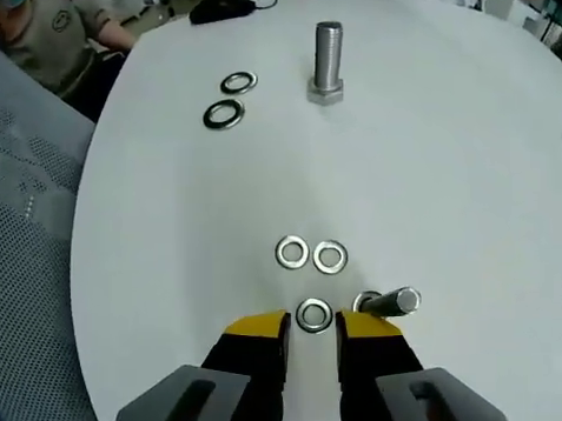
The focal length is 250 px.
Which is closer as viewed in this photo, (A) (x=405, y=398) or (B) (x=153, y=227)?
(A) (x=405, y=398)

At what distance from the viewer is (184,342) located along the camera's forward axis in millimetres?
122

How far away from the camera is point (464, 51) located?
0.230 metres

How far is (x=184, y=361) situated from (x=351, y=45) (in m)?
0.328

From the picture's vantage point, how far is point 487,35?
0.886 ft

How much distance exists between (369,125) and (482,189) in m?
0.102

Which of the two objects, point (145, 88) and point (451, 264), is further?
point (145, 88)

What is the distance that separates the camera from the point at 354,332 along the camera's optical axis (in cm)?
8.4

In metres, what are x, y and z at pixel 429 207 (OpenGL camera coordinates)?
(0.095, 0.001, -0.140)

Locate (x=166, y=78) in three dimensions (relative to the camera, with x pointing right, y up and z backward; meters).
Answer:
(-0.136, 0.150, -0.236)

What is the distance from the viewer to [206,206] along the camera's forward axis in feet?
0.517

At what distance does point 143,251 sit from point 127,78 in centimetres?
26.2

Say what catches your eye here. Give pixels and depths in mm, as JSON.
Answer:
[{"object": "washer", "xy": [312, 314], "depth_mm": 123}]

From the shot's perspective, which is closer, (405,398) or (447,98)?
(405,398)

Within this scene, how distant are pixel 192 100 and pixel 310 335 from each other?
0.215m

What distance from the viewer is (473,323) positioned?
105 millimetres

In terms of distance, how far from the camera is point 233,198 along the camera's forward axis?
15.8 centimetres

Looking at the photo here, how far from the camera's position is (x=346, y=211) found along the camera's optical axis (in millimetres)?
146
